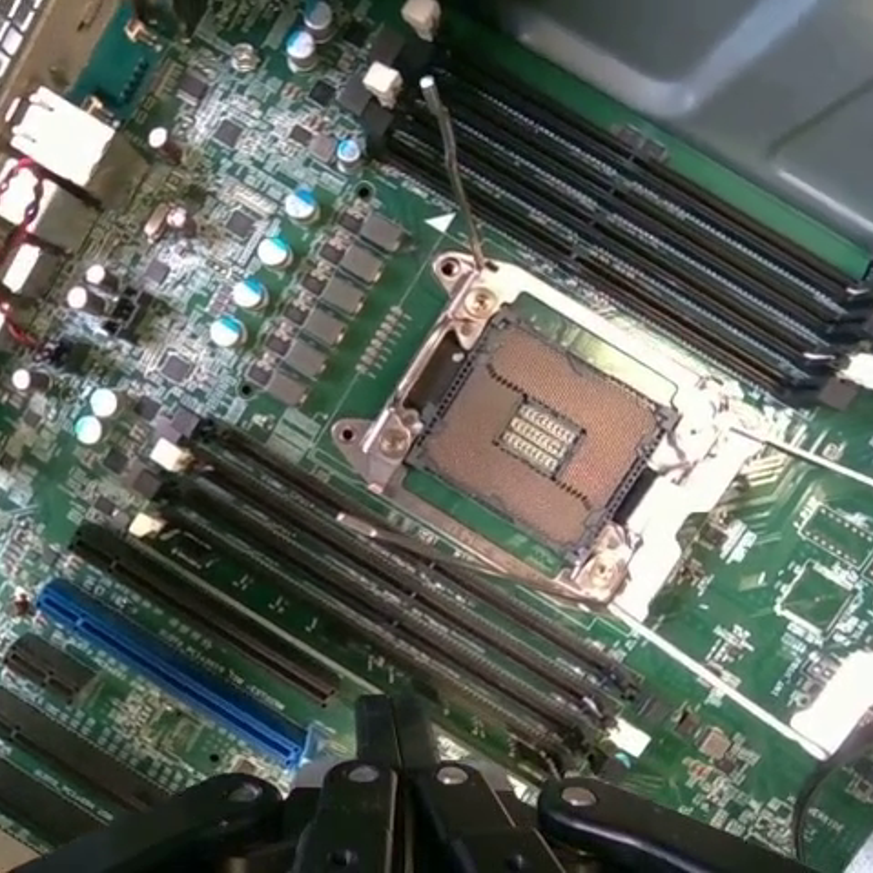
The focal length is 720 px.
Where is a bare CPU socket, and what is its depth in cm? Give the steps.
Pixel: (533, 425)
Edge pixels: (453, 383), (626, 491)
Size in pixels = √((626 - 453)² + (491 - 383)²) = 204 px
Real size ≈ 5.8 cm
Distance = focal length · real size / size in pixels = 720 · 5.8 / 204 = 20.5 cm
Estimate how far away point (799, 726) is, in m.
0.16
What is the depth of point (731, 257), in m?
0.20
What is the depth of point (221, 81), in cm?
20.9
